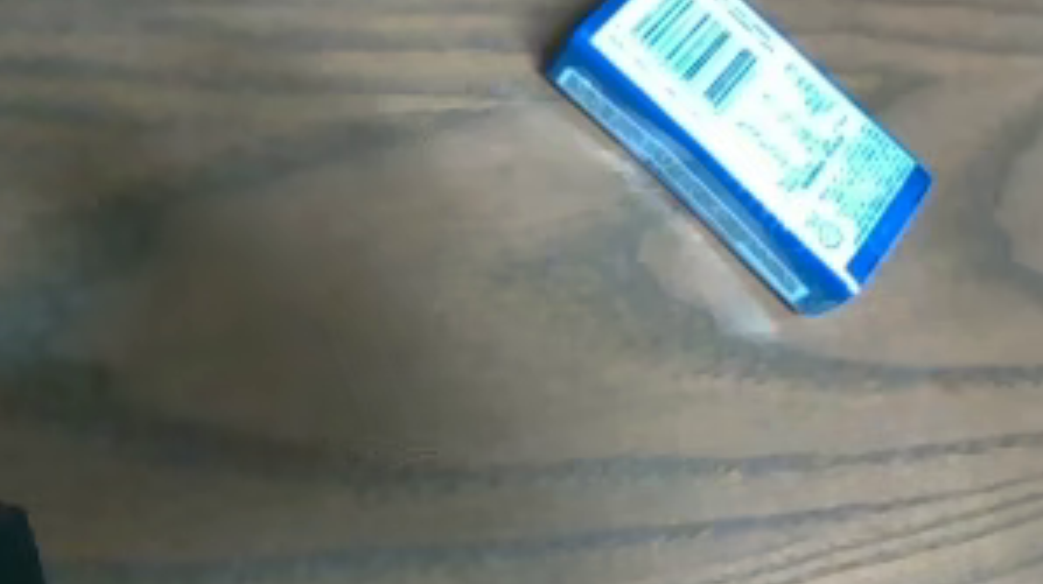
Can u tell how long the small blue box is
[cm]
Approximately 7.5 cm.
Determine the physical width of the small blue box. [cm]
I'd say 3.9 cm.
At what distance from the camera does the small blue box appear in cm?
Maybe 22.8 cm.
